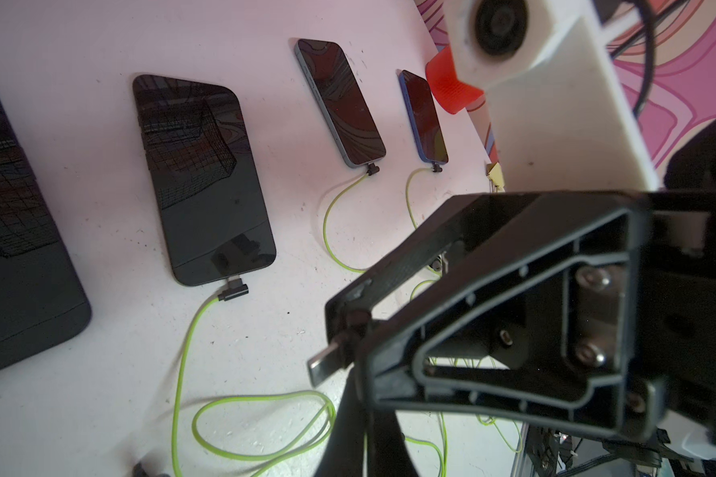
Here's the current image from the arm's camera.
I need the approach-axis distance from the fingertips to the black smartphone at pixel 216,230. about 116 mm
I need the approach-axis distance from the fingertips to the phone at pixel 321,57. about 308 mm
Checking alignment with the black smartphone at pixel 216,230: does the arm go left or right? left
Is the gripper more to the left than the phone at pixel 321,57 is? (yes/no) no
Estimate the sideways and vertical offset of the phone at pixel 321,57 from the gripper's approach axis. left: 47 mm; up: 116 mm
